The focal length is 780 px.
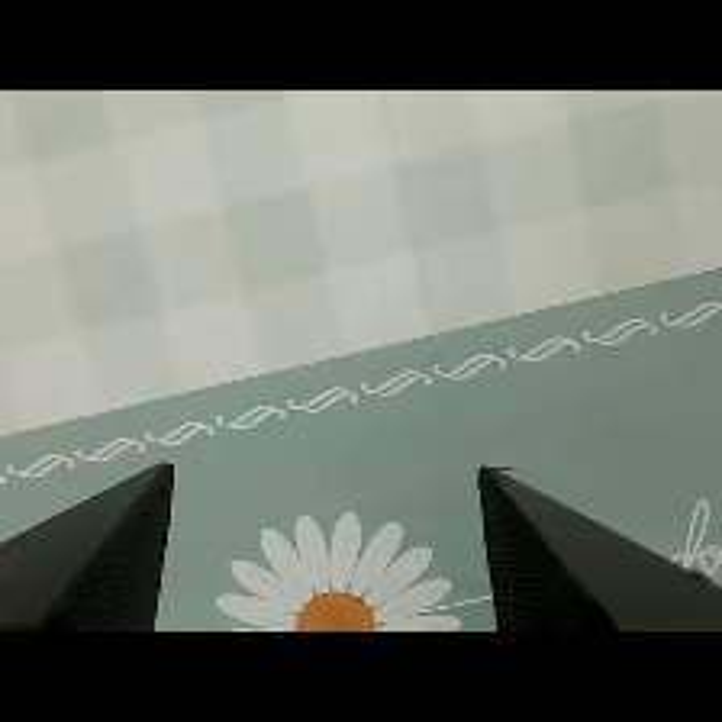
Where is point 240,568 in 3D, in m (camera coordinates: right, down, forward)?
(-0.047, 0.095, 0.377)

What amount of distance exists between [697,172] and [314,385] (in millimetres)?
192

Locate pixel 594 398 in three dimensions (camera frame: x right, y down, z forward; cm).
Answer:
(11.9, 1.1, 35.6)

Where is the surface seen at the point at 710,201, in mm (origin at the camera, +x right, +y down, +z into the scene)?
(163, -75, 337)

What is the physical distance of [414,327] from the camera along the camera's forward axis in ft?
1.15

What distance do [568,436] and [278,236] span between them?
0.16 metres

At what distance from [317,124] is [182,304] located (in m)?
0.10

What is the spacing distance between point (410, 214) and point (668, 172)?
0.11 meters

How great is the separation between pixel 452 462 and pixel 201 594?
5.47 inches

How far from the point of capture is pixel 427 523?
1.214 ft

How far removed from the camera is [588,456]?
362mm

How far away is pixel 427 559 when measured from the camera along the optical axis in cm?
37.3

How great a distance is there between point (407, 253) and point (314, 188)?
0.164ft

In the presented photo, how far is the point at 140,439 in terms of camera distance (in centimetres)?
36.6

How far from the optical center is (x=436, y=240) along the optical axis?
1.127 feet

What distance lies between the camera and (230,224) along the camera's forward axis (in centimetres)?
34.5

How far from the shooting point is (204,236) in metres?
0.35

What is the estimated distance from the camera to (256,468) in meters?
0.37
